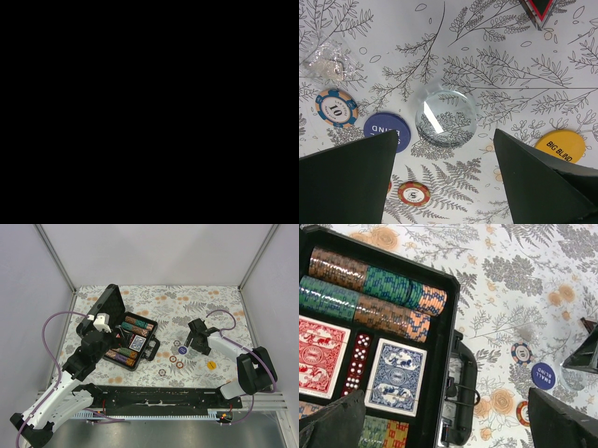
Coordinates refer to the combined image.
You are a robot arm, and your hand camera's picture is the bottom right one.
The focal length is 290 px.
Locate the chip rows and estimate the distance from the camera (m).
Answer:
(362, 277), 0.382 m

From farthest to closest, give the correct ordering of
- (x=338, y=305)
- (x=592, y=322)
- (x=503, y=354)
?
1. (x=592, y=322)
2. (x=503, y=354)
3. (x=338, y=305)

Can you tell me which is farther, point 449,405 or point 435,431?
point 449,405

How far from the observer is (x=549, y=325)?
1.772 ft

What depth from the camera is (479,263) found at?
53.3 cm

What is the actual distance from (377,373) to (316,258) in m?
0.160

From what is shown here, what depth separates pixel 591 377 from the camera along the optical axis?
53.3 centimetres

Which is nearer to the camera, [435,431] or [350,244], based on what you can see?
[435,431]

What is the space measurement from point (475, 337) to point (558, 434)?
364mm

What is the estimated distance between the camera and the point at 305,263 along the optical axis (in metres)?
0.364

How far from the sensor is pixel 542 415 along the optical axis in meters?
0.123

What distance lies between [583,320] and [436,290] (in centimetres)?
33.2

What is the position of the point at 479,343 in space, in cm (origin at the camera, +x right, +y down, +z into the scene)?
(4.9, 1.2, 46.6)

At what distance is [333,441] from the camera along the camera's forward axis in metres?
0.106

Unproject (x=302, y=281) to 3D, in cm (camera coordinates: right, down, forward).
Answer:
(-17.0, -6.4, 34.8)

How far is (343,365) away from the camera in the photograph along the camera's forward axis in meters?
0.349

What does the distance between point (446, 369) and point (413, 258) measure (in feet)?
0.684

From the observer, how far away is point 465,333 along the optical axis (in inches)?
18.22
